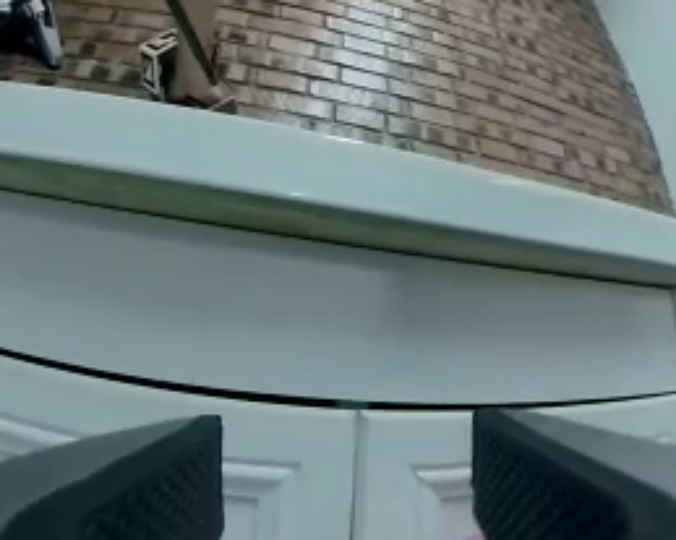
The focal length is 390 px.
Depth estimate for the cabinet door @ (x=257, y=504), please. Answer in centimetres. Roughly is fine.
19
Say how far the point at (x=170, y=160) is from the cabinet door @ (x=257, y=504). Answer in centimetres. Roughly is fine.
18
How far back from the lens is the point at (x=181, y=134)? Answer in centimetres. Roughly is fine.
19
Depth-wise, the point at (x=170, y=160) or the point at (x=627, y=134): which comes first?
point at (x=170, y=160)
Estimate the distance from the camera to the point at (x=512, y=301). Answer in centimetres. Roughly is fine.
26
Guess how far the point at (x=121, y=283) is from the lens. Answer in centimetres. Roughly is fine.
20
